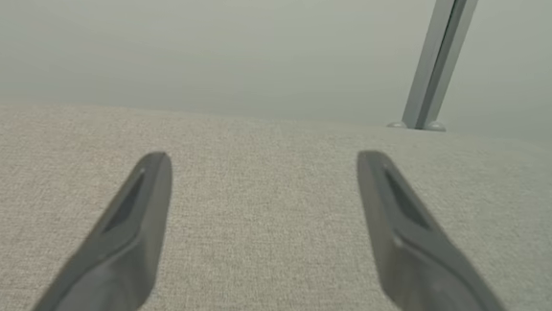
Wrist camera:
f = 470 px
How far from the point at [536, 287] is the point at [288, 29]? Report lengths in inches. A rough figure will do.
20 in or so.
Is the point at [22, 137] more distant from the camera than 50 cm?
no
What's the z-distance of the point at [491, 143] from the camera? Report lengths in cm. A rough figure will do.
Its depth is about 47 cm.
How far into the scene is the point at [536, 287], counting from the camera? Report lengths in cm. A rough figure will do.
It's 28 cm away.
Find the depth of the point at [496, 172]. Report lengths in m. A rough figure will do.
Estimated at 0.41 m.
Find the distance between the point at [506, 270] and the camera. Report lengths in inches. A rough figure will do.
I'd say 12 in.
